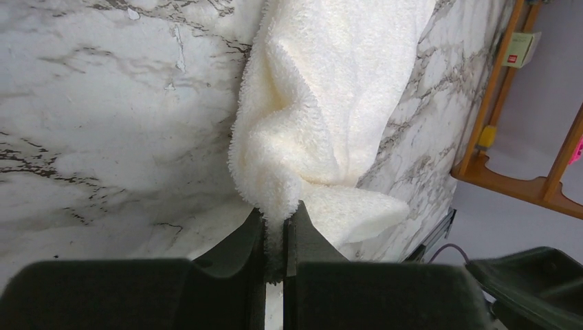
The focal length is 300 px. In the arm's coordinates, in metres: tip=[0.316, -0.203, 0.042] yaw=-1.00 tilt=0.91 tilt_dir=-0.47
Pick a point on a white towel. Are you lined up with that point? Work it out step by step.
White towel: pixel (328, 68)
Where the gripper would land if lowered vertically: (240, 185)
Offset right in the image: about 0.046 m
Offset up in the image: about 0.061 m
Image right, in the arm's axes = (cos(yaw), sin(yaw)) = (cos(-1.00), sin(-1.00)) = (0.540, -0.841)
Image up, in the arm's axes = (-sin(yaw), cos(yaw)) = (0.841, 0.540)
Move = offset right * image right + offset up * image up = 0.046 * (0.540, -0.841) + 0.061 * (0.841, 0.540) = (0.076, -0.006) m
Target = tip + move = (0.316, -0.203) + (0.076, -0.006) = (0.392, -0.209) m
Length of the move = sqrt(0.076^2 + (-0.006)^2) = 0.076 m
Lined up (within 0.02 m)? 0.076 >= 0.02, so no
